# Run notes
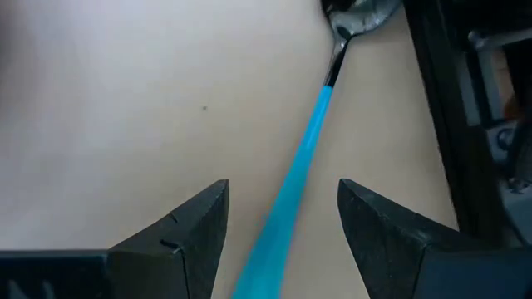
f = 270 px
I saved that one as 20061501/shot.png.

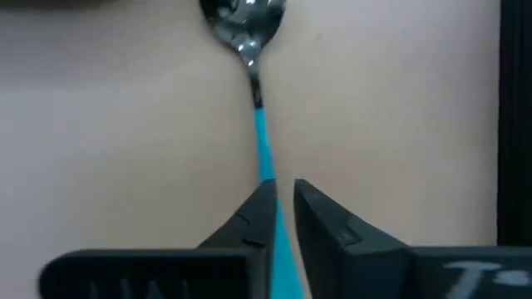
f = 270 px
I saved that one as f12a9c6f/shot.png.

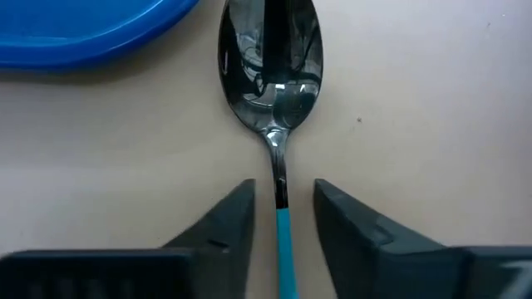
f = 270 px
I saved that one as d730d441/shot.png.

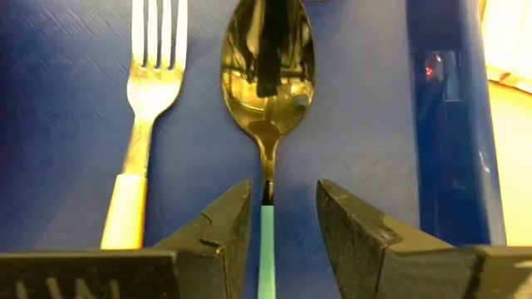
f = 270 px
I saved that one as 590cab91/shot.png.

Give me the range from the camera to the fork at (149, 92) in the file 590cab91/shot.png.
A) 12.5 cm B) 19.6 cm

A

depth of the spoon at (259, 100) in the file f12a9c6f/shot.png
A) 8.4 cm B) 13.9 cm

B

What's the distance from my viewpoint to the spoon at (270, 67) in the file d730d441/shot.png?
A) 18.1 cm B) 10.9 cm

B

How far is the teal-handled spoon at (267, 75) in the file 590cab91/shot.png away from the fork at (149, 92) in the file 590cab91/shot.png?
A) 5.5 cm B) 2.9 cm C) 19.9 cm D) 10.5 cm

A

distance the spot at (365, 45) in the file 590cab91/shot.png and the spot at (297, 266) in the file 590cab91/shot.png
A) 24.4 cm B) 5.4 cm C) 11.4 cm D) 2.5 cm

C

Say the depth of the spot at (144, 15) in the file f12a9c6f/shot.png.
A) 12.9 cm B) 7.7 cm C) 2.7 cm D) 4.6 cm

A

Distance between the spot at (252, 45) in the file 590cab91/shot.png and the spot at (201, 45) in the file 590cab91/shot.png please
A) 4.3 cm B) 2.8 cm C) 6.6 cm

B

